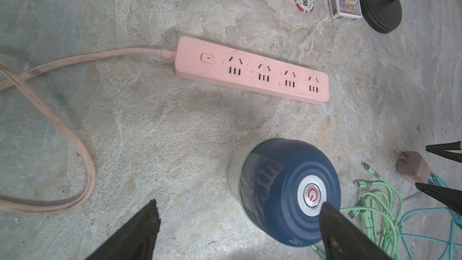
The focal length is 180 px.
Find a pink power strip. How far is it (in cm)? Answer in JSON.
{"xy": [252, 71], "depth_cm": 24.3}
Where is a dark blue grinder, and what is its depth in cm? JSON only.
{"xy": [286, 193], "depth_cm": 13.9}
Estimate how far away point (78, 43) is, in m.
0.207
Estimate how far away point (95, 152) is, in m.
0.196
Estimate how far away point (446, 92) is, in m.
0.440
